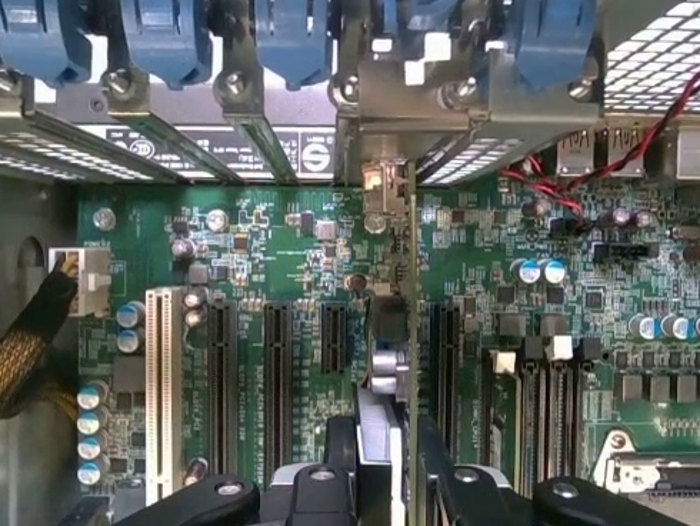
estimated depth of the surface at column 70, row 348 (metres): 0.205
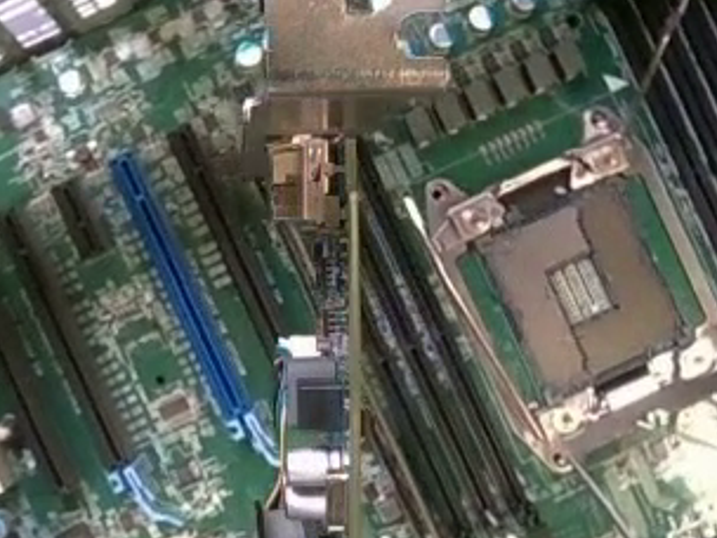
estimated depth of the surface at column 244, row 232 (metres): 0.296
